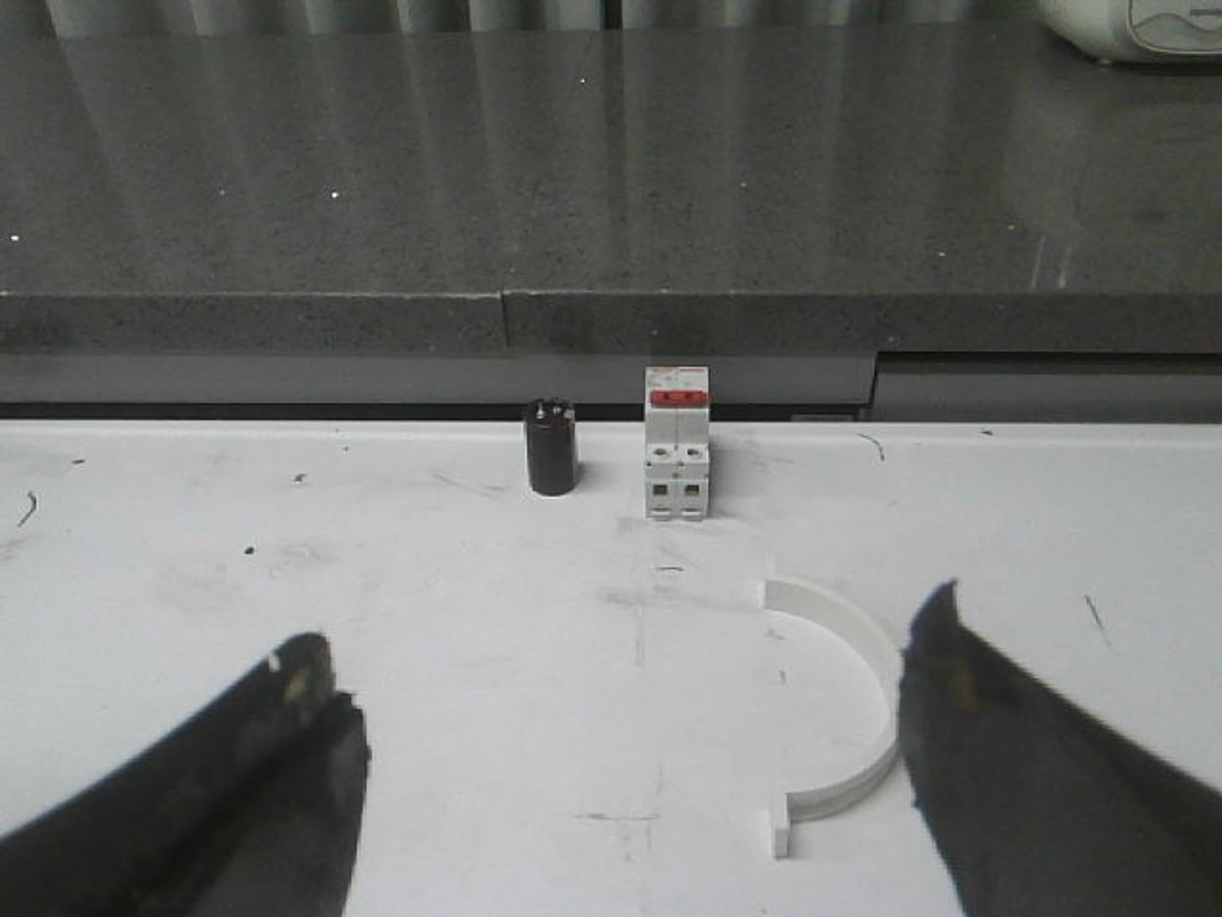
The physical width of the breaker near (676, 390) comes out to 3.3 centimetres.
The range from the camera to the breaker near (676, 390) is 50.7 centimetres.
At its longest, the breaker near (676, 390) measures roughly 8.3 centimetres.
